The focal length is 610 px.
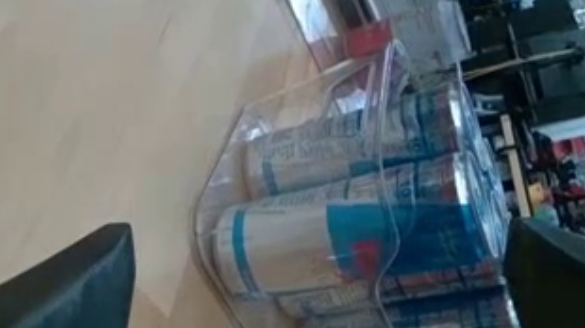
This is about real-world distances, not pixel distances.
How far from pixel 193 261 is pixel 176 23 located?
0.14m

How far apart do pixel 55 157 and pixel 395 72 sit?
0.660ft

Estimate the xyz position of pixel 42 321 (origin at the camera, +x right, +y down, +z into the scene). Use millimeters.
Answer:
(-29, 18, 69)

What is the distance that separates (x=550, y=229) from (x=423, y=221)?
0.589 ft

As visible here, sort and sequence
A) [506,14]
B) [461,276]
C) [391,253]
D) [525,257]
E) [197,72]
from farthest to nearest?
1. [506,14]
2. [197,72]
3. [461,276]
4. [391,253]
5. [525,257]

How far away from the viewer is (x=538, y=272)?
0.10m

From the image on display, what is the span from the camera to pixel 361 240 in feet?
0.95

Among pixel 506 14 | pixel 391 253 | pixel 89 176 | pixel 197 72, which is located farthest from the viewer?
pixel 506 14

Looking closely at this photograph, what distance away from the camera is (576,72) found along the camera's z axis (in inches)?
136.86

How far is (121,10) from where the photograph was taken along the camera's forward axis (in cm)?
30.7

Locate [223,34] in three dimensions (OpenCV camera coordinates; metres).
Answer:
(-0.047, -0.087, 0.409)

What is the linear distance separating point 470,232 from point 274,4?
1.014 ft

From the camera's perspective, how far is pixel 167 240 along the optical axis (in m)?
0.29

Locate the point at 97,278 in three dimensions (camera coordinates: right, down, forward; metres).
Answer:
(-0.027, 0.016, 0.084)

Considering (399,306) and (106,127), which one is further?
(399,306)

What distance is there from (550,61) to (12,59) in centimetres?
368.5

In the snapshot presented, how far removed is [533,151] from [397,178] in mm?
3454

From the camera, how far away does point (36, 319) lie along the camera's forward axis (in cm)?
6.8

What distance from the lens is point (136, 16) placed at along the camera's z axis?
31.9 cm

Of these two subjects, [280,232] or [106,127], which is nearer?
[106,127]

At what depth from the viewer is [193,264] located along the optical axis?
31.1 centimetres

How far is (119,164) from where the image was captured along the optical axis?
0.28m

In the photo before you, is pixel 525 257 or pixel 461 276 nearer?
pixel 525 257
